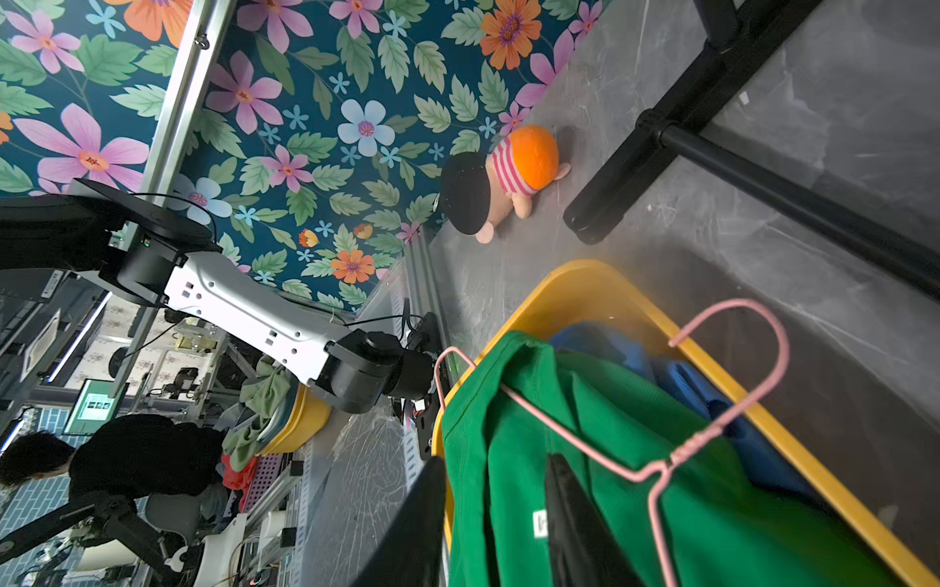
Horizontal alignment with the plush toy @ 504,173 requires moving which way, left or right? right
how far up or down should you move the gripper, in its own frame, to line up on the plush toy @ 504,173 in m? Roughly is fine. up by 0.02 meters
Along the gripper's forward direction, how far do the fingertips have left to the plush toy @ 504,173 in m? Roughly is fine. 0.38 meters
